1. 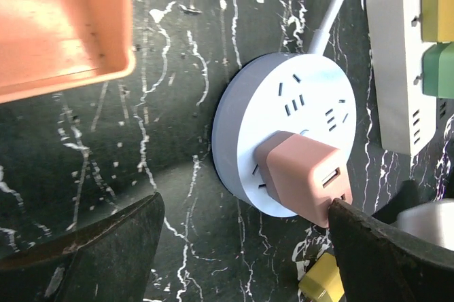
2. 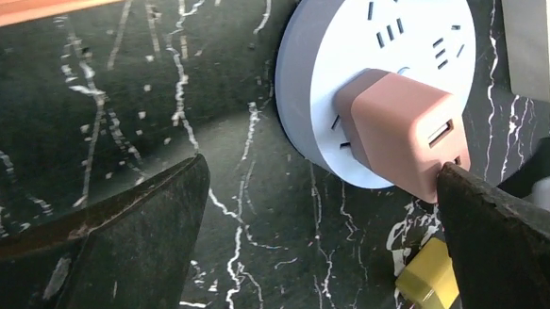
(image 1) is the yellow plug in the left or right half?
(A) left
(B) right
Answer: B
